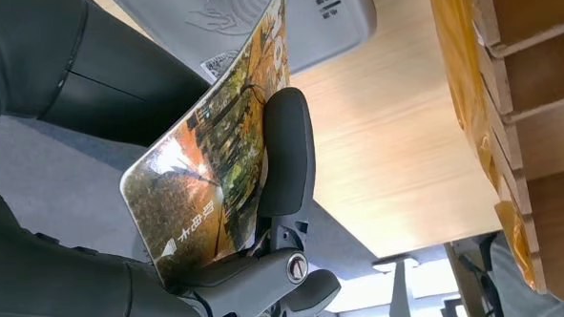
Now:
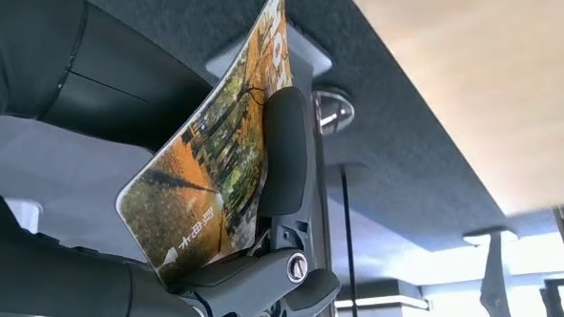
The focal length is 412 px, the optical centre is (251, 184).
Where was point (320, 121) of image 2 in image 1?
hidden
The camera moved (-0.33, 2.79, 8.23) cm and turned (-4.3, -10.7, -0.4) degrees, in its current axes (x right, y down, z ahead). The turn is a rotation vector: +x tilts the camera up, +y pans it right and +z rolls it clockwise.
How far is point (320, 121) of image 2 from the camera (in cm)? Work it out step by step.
In image 1: hidden, so can't triangulate
Depth ≈ 167.6 cm
